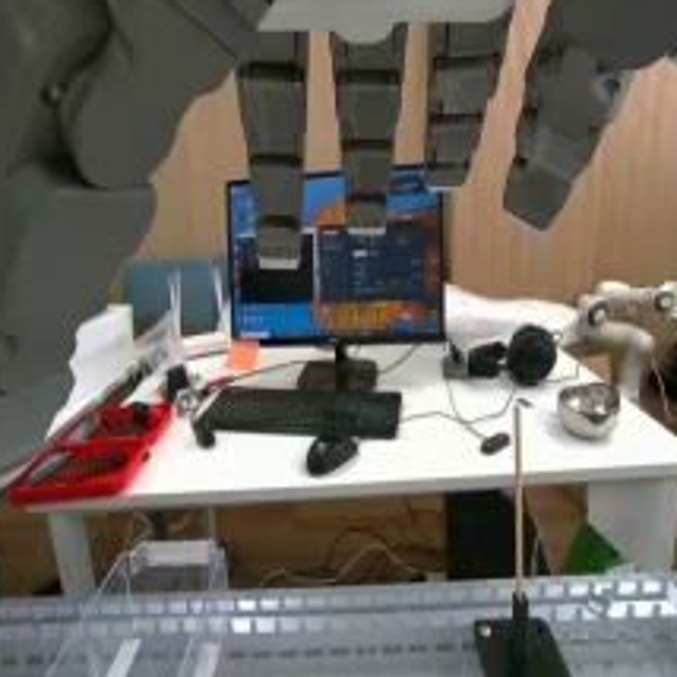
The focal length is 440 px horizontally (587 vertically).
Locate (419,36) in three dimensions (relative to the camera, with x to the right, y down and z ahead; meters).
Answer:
(0.491, -1.388, 2.612)

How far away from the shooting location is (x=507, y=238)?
2.571 metres

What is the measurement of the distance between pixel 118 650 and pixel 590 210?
2.877 metres

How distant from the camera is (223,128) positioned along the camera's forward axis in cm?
261.7

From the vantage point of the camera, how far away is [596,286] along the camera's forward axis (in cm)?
265.6

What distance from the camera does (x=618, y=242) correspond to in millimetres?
2622

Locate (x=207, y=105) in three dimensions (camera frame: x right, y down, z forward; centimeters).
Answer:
(-79.1, -105.7, 259.4)

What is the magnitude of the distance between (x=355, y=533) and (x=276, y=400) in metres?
1.020

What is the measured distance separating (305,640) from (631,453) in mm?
646

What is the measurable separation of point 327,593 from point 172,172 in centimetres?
261.4

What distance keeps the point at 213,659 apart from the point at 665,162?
10.359 feet

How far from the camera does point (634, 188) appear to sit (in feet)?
8.441

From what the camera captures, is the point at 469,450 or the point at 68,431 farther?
the point at 68,431

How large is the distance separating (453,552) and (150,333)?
89.0 centimetres

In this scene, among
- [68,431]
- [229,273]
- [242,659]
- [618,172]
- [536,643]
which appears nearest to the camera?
[536,643]

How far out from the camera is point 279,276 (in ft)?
3.647

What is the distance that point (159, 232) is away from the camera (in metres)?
2.736

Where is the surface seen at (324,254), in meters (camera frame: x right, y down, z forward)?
(-0.036, -0.158, 1.087)

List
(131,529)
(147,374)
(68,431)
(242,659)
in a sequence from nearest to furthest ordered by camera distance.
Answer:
(242,659), (68,431), (147,374), (131,529)

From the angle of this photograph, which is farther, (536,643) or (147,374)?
(147,374)

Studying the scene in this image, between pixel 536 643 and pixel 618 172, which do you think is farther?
pixel 618 172

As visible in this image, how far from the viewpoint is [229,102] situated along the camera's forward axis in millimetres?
2593

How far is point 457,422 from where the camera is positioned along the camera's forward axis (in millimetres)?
908
